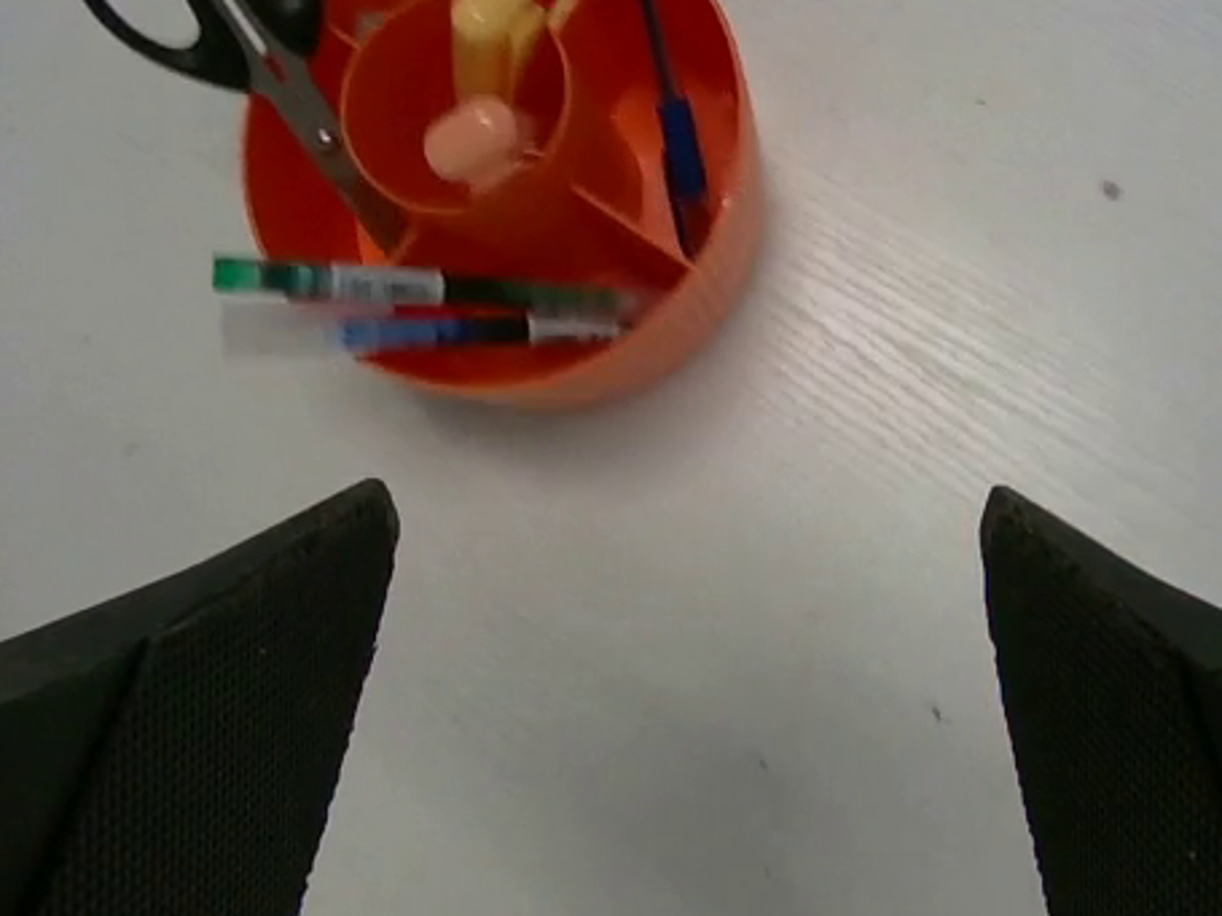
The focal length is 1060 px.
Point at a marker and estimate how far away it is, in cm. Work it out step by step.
Pixel: (307, 280)
Opposite edges: (212, 275), (641, 302)
Size in pixels = √((641 − 212)² + (302 − 275)²) = 430 px
Real size ≈ 12.0 cm
Depth = focal length × real size ÷ size in pixels = 1060 × 12.0 ÷ 430 = 29.6 cm
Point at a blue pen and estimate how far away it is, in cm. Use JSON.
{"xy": [683, 157], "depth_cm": 31.2}
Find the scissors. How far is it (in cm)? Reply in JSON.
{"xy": [229, 4], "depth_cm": 29.4}
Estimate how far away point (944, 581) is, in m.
0.360
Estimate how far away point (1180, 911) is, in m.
0.083
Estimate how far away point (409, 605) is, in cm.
38.1
